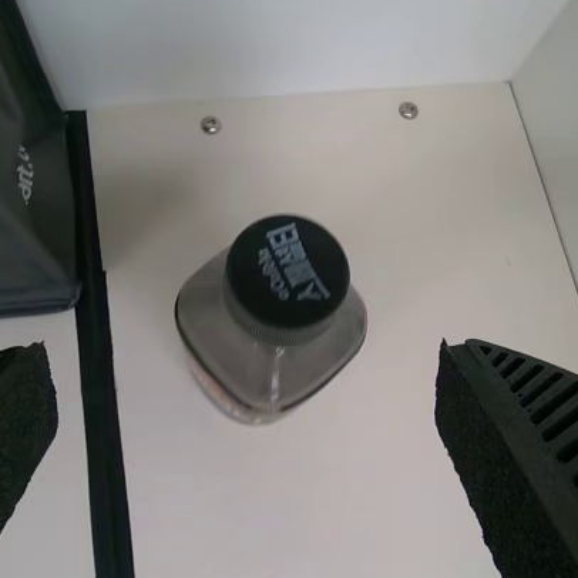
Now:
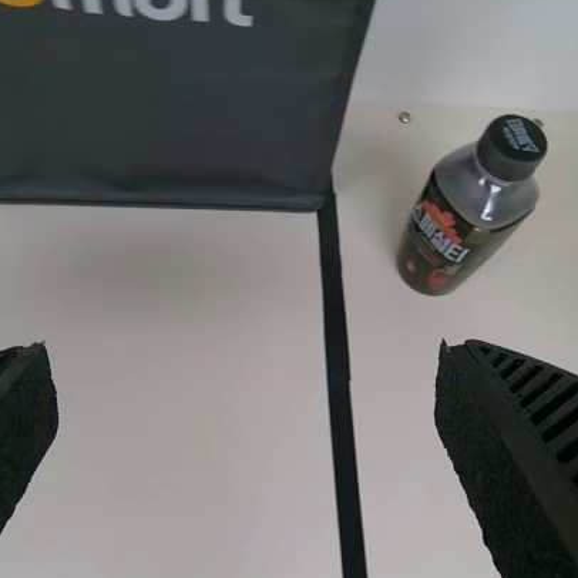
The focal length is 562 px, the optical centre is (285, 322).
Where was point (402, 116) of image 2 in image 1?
[206, 123]
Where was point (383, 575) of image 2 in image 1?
out of view
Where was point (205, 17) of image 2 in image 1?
out of view
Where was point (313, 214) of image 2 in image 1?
[70, 311]
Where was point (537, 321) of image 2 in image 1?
[413, 430]
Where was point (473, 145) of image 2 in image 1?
[228, 261]
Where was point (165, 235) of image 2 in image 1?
out of view
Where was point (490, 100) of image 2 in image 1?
[335, 81]
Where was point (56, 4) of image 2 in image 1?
out of view
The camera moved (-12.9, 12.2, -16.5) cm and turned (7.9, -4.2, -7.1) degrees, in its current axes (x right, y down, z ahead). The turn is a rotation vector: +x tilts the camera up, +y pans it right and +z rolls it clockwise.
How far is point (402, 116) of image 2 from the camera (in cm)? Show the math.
Same point in image 1: (206, 123)
Lens distortion: small
Without the rotation = (206, 123) rotated by (-7.9, 4.2, 7.1) degrees = (269, 202)
Parallax in x = 269 − 402 = -133 px
Pixels from centre = 269 − 285 = -16 px
Depth = (focal length × move right − pixels from centre × move ahead) / parallax = (562 × (-12.9) − (-16) × (-16.5)) / (-133) = (-7249.8 − 264) / (-133) = -7513.8 / (-133) = 56.5 cm
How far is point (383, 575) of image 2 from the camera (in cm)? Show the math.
Same point in image 1: out of view, so can't triangulate
Depth by eye ≈ 38.8 cm
